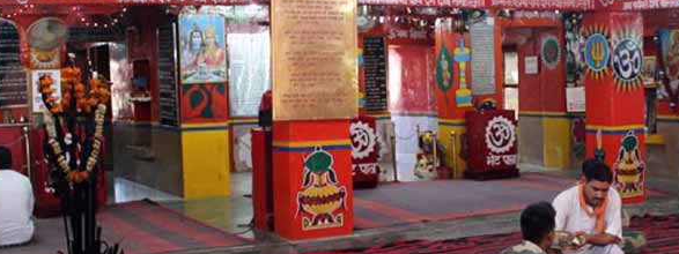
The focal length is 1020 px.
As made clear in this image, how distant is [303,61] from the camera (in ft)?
30.6

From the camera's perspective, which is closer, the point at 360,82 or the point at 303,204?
the point at 303,204

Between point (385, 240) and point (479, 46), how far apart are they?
16.7 feet

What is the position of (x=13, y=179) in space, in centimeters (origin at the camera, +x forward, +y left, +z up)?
(898, 287, -46)

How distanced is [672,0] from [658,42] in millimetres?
3756

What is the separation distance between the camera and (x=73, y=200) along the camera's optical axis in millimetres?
6741

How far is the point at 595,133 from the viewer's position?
11.5 metres

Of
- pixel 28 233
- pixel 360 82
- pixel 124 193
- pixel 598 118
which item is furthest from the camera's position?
pixel 360 82

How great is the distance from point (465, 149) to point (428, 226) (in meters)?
3.83

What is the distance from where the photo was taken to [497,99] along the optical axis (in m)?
14.4

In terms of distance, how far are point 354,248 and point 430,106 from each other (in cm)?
884

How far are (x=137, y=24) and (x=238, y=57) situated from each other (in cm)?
201

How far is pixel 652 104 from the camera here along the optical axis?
1446 centimetres

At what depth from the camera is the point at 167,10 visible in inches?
505

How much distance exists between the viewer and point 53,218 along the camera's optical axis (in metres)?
11.0

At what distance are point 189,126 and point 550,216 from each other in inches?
348

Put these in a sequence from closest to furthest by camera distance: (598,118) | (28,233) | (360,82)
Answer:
1. (28,233)
2. (598,118)
3. (360,82)

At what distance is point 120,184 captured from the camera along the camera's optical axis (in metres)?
14.8

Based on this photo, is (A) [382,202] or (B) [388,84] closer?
(A) [382,202]

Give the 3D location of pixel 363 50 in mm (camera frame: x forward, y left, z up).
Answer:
(16529, -393, 1244)

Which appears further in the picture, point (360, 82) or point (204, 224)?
point (360, 82)

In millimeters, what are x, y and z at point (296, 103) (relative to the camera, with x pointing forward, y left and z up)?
(9318, 390, 216)

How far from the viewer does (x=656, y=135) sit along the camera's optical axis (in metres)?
14.3
